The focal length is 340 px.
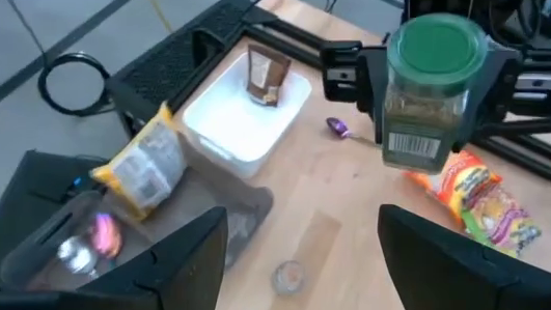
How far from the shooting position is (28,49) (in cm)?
166.7

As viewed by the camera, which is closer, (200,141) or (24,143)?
(200,141)

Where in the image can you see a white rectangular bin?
(246, 118)

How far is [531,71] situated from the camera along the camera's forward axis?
24.3 centimetres

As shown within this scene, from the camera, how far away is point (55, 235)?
17.03 inches

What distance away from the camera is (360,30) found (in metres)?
0.789

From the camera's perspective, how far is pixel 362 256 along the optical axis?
52.2cm

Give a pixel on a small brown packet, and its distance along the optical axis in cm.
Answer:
(265, 75), 57.6 cm

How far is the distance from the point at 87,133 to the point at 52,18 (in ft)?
2.716

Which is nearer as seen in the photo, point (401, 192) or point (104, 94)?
point (401, 192)

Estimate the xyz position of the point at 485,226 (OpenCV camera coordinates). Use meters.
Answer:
(0.330, 0.113, 0.530)

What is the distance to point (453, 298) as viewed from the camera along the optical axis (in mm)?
70

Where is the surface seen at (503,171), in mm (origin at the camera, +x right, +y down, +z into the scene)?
(437, 32, 646)

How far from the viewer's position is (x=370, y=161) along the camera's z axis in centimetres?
61.3

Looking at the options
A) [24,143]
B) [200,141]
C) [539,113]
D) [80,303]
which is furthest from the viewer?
[24,143]

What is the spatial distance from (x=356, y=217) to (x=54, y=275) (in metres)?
0.449

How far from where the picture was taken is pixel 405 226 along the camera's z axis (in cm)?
8.9

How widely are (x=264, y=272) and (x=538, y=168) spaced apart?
562 millimetres

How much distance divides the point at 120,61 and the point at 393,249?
190.9 centimetres
